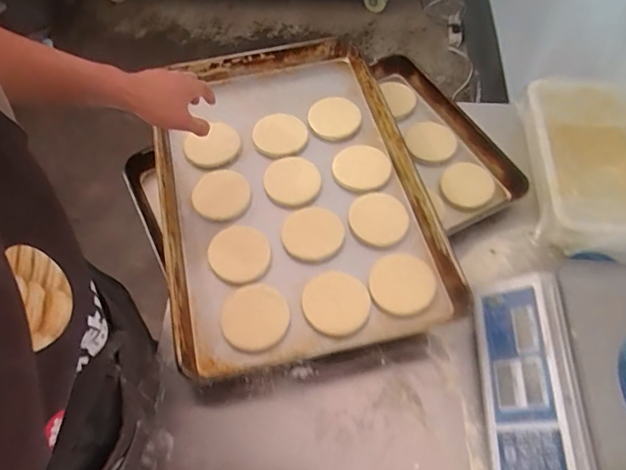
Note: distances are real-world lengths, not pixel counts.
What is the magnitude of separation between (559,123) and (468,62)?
4.354 ft

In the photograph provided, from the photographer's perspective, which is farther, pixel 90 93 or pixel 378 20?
pixel 378 20

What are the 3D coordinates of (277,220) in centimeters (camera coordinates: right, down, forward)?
(-5.9, -2.3, 77.8)

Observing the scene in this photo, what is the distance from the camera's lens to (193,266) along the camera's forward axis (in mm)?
743

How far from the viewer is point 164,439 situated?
64.5 cm

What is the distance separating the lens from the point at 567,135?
35.72 inches

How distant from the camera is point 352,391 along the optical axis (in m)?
0.68

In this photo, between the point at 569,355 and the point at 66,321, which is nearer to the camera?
the point at 66,321

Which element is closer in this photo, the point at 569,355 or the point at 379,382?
the point at 569,355

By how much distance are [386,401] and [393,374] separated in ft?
0.14

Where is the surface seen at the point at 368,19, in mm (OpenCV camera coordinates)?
(274, -1061, 2348)

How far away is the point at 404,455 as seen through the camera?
633 millimetres

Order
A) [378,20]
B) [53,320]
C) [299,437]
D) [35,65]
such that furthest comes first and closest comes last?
1. [378,20]
2. [299,437]
3. [35,65]
4. [53,320]

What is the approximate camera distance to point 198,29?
2.43 metres

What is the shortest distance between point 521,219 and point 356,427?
1.430 ft

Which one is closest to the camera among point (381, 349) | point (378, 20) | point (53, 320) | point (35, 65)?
point (53, 320)

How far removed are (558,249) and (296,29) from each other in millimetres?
1960

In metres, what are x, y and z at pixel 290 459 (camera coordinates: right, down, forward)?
(-0.030, 0.303, 0.645)

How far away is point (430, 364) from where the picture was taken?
2.303 ft

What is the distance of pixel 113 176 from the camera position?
6.770 feet

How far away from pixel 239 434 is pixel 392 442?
0.21 m

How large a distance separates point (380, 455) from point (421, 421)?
0.238 feet

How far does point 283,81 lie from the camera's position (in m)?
0.95
